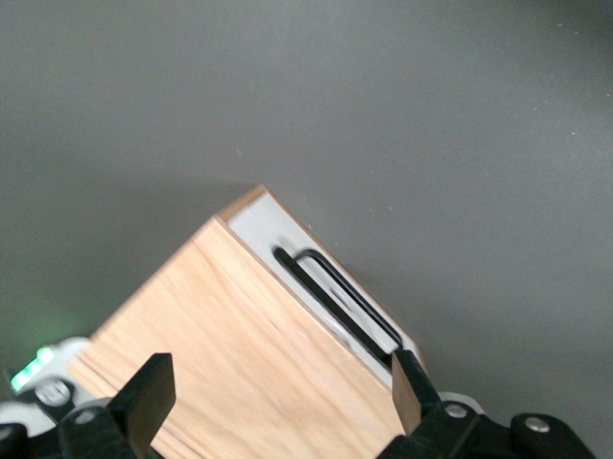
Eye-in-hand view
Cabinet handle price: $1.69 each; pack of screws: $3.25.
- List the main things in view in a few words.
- Wooden box, black handle, gripper fingers, green light
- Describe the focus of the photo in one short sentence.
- The photo is slightly soft and blurry.
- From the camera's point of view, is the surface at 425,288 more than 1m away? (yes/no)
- No
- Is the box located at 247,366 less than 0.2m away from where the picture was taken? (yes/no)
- No
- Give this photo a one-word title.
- Drawer
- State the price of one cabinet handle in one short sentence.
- One cabinet handle costs $1.69.
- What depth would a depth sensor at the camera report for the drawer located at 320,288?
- 0.415m
